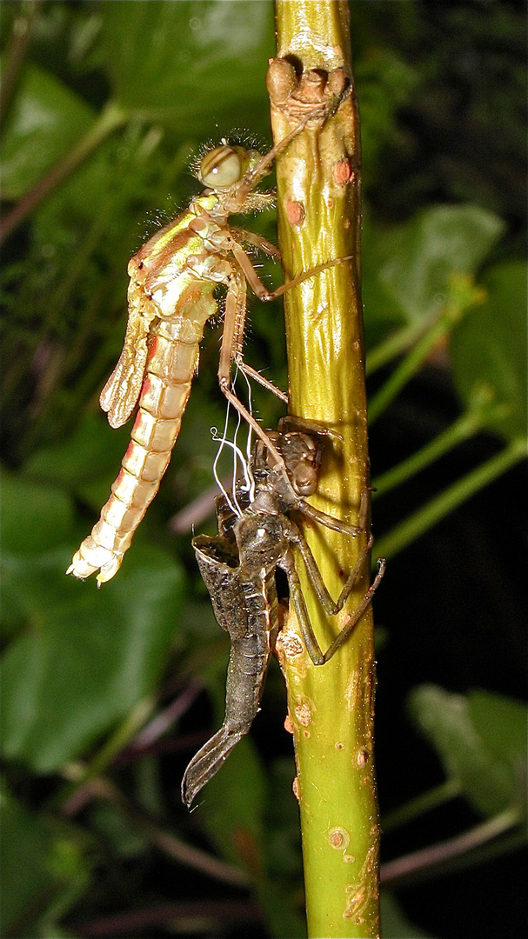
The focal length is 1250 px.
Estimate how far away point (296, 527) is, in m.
0.051
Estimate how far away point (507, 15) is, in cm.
13.5
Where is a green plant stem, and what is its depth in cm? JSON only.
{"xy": [449, 500], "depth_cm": 9.9}
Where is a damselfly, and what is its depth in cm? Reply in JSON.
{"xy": [179, 335], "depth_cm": 5.8}
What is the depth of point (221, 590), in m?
0.054
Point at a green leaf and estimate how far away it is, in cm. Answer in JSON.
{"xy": [476, 742], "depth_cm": 10.0}
